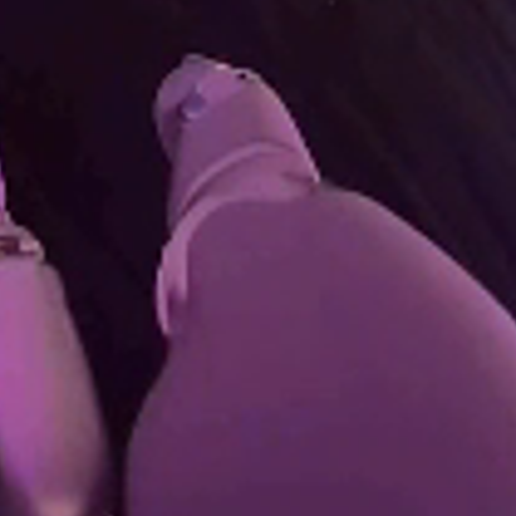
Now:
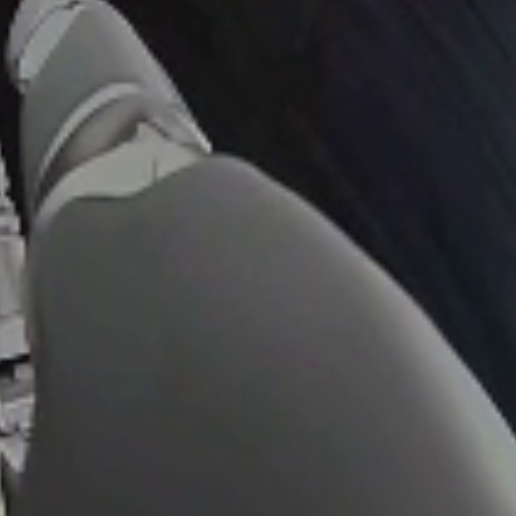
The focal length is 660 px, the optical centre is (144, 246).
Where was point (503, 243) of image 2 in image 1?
out of view
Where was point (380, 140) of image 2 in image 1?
[418, 97]
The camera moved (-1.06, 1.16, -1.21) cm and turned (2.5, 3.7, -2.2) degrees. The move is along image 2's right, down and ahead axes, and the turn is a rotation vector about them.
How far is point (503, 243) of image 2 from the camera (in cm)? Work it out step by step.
Same point in image 1: out of view, so can't triangulate
Depth by eye ≈ 157.3 cm
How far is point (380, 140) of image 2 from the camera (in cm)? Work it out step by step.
Same point in image 1: (418, 97)
Lens distortion: too large to triangulate
Depth by eye ≈ 134.6 cm
